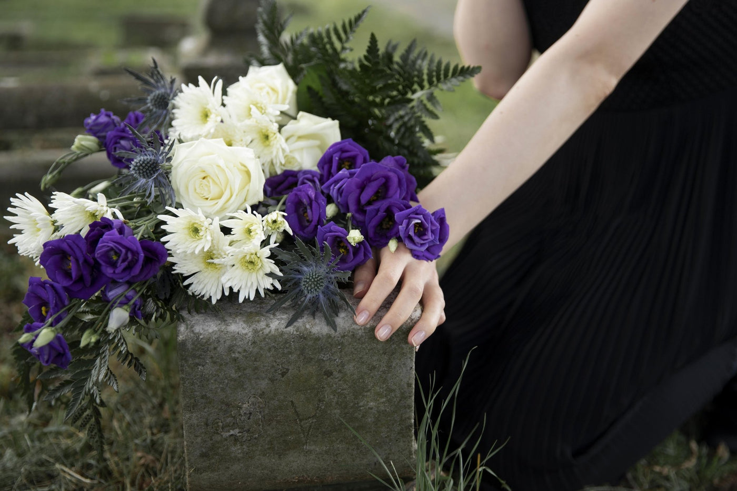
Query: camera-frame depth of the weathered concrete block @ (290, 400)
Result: 87.9 cm
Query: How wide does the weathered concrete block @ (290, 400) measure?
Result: 21.4 cm
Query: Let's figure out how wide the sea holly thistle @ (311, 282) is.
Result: 8.1 cm
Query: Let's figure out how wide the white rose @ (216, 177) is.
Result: 8.4 cm
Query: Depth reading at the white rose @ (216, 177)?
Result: 84.9 cm
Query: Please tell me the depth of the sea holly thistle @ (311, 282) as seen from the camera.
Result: 84.2 cm
